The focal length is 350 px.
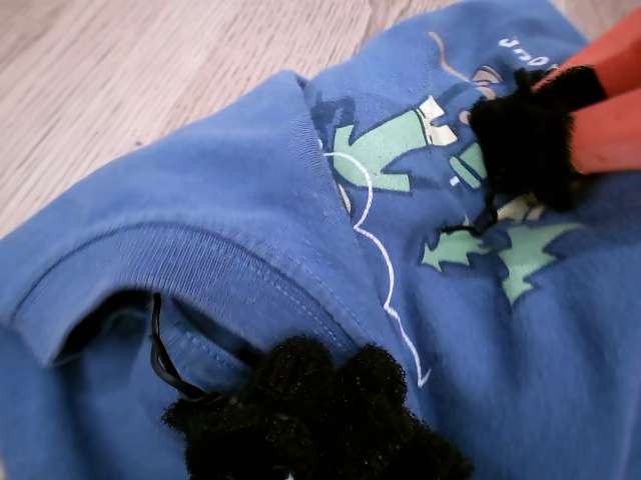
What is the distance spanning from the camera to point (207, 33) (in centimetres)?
18.0

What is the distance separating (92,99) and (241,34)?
82 mm

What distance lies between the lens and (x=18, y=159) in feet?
0.45

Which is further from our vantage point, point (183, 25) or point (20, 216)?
point (183, 25)

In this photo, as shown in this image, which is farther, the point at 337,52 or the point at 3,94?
the point at 337,52

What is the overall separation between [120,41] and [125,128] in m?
0.05

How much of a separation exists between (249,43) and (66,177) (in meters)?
0.11

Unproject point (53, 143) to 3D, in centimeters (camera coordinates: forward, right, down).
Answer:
(14.1, -10.9, -3.7)

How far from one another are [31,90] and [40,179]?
44mm

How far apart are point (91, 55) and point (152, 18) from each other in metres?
0.04

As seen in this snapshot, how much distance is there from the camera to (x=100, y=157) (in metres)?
0.14

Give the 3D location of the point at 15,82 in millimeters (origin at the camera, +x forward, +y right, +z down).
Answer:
(146, -129, -65)

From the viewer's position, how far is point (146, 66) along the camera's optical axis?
0.17 m

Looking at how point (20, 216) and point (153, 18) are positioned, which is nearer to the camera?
point (20, 216)

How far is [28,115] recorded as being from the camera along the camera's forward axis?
0.468ft

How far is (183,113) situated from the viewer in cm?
16.1

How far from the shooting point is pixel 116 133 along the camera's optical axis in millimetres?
150

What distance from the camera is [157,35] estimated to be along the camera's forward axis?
0.17 metres

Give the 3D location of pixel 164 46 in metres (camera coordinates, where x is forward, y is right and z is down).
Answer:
(0.171, -0.077, -0.093)

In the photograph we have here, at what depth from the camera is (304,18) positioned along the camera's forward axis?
0.667ft

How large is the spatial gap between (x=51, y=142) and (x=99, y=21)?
2.73 inches
